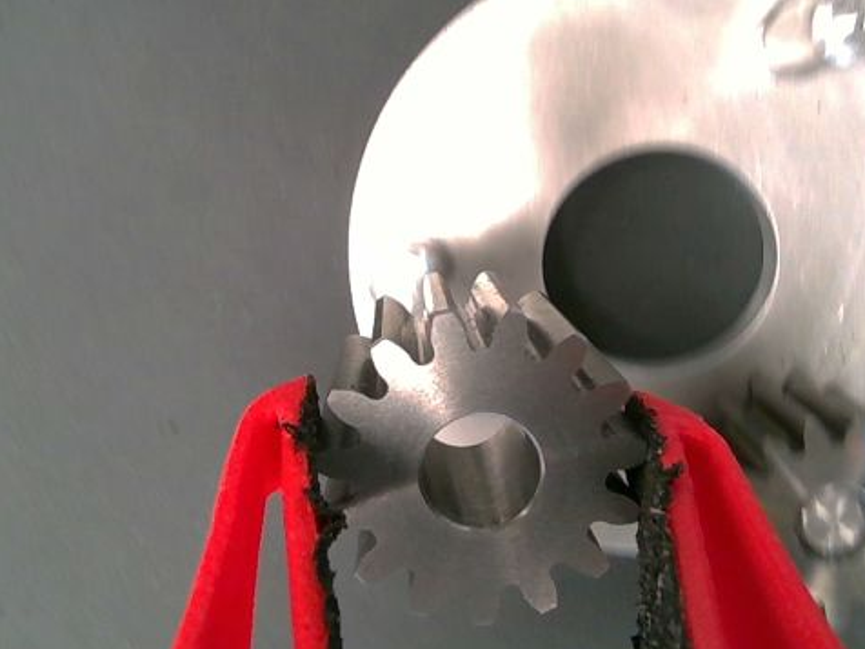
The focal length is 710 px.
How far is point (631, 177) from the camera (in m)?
0.156
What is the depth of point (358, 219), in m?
0.156
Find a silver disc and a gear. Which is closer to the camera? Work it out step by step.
Silver disc: at (626, 48), depth ≈ 14.6 cm
Gear: at (517, 499), depth ≈ 8.7 cm
Depths: 8.7 < 14.6
Closer: gear
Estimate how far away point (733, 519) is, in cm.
7.0
